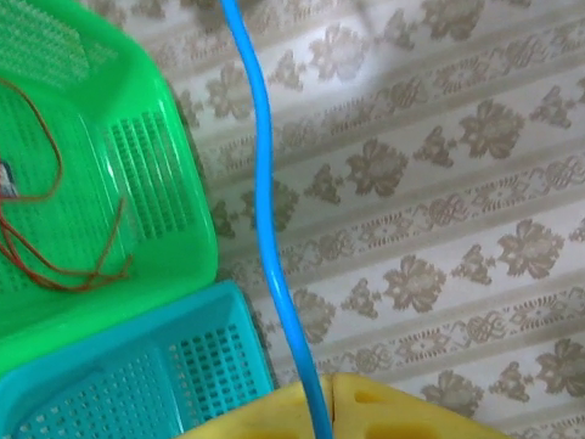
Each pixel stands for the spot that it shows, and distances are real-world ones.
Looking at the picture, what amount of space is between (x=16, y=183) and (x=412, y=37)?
1.399 ft

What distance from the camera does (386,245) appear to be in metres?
0.549

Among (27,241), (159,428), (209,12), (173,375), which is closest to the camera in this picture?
(27,241)

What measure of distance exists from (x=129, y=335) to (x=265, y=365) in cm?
24.7

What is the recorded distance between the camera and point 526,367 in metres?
0.522

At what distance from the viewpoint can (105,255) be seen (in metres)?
0.490

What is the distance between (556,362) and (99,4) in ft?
2.293

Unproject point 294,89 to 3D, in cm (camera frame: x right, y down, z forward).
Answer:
(0.3, -15.4, 56.3)

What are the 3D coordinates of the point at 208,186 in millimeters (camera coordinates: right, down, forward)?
(-102, -40, 589)

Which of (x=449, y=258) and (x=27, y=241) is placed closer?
(x=27, y=241)

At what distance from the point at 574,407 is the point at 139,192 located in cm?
54.6

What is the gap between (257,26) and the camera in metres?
0.569

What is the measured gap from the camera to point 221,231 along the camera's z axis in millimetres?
588

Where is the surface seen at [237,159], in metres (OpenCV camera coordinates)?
(-0.065, -0.072, 0.581)

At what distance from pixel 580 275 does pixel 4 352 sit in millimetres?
532

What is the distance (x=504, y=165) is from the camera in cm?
51.8

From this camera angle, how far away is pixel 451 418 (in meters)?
0.071

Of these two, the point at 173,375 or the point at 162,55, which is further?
the point at 162,55

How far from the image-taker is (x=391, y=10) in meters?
0.535

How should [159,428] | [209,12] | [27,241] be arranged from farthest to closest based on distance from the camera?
[209,12] → [159,428] → [27,241]

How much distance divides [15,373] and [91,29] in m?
0.317

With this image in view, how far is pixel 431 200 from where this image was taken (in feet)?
1.758

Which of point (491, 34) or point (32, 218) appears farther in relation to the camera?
point (491, 34)
